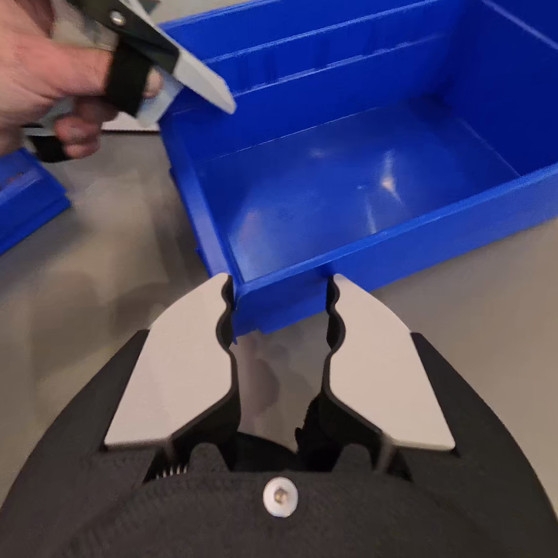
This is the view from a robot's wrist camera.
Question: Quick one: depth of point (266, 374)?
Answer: Maybe 21.2 centimeters.

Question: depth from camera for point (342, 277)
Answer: I'd estimate 12.1 centimeters.

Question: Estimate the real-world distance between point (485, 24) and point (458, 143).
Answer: Just about 8.6 centimeters.

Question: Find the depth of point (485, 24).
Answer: I'd say 24.8 centimeters.

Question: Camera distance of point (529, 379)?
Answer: Estimated at 19.0 centimeters.

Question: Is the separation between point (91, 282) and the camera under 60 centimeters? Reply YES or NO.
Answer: YES

